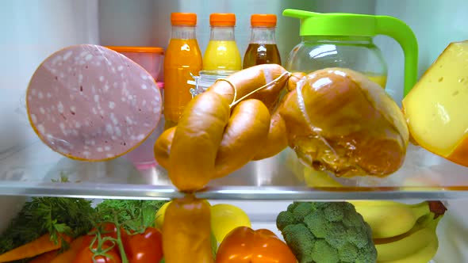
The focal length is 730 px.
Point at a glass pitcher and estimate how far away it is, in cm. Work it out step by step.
Pixel: (350, 43)
Opposite edges: (283, 13), (416, 53)
Size in the image = √((416 - 283)² + (53 - 13)²) = 139 px
Real size ≈ 18.1 cm
Distance = focal length × real size / size in the image = 730 × 18.1 / 139 = 95.1 cm
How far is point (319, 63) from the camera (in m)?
0.95
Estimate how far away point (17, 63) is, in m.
0.91
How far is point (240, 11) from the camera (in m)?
1.11
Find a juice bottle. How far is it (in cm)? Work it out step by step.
Pixel: (180, 65)
Opposite edges: (171, 126), (187, 13)
Size in the image = √((187 - 171)² + (126 - 13)²) = 114 px
Real size ≈ 16.4 cm
Distance = focal length × real size / size in the image = 730 × 16.4 / 114 = 105.0 cm
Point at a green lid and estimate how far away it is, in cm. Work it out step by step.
Pixel: (363, 29)
Opposite edges: (287, 9), (417, 51)
Size in the image = √((417 - 287)² + (51 - 9)²) = 137 px
Real size ≈ 17.4 cm
Distance = focal length × real size / size in the image = 730 × 17.4 / 137 = 92.7 cm
